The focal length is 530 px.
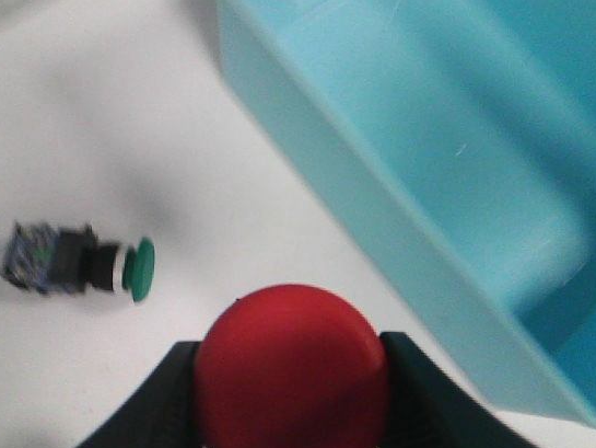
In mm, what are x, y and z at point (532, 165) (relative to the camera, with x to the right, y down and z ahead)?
(177, -44, 404)

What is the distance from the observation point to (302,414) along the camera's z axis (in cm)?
9.1

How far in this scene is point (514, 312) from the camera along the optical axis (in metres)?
0.370

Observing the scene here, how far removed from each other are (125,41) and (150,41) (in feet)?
0.056

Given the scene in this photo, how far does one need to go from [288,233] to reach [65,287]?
5.49 inches

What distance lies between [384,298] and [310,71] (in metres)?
0.170

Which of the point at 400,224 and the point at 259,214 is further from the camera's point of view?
the point at 259,214

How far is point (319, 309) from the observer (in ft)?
0.313

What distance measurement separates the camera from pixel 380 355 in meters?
0.096

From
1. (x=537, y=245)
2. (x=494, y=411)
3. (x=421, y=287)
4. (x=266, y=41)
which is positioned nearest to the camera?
(x=266, y=41)

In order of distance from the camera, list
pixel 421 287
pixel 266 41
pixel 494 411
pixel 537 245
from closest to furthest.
pixel 266 41 < pixel 421 287 < pixel 494 411 < pixel 537 245

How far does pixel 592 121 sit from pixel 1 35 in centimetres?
43.1

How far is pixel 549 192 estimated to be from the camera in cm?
40.1

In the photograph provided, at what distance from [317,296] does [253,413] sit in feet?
0.073

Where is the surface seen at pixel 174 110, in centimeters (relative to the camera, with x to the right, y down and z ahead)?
(-8.6, -7.9, 37.1)

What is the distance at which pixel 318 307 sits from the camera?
0.096 m

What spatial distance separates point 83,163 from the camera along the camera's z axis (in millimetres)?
352

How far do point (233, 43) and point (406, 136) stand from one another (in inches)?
5.63

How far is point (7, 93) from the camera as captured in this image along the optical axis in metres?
0.354

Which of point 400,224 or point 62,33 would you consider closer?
point 400,224

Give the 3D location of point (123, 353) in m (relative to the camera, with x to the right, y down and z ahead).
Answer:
(-0.105, 0.077, 0.328)

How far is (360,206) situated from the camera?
31.7 centimetres

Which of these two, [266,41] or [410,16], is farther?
[410,16]
